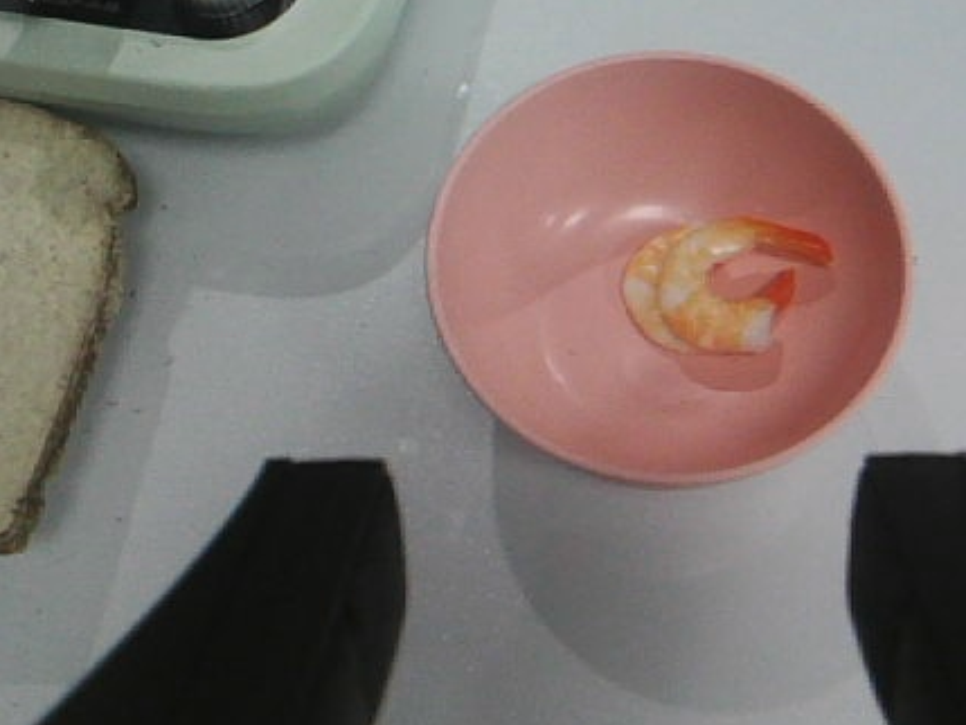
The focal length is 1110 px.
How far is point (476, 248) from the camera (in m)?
0.327
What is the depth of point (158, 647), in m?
0.083
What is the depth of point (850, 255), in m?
0.331
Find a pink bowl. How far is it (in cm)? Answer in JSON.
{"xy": [631, 147], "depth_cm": 35.3}
